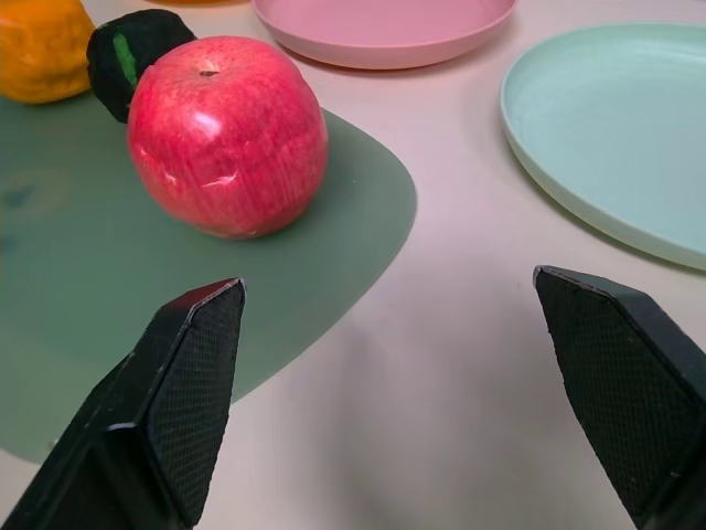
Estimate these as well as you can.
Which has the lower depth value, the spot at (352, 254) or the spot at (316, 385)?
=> spot at (316, 385)
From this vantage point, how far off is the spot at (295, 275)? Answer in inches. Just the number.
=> 7.2
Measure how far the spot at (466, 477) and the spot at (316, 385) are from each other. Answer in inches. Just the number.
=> 2.2
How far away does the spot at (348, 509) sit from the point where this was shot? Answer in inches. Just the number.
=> 5.1
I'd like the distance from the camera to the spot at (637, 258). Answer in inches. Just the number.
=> 7.2
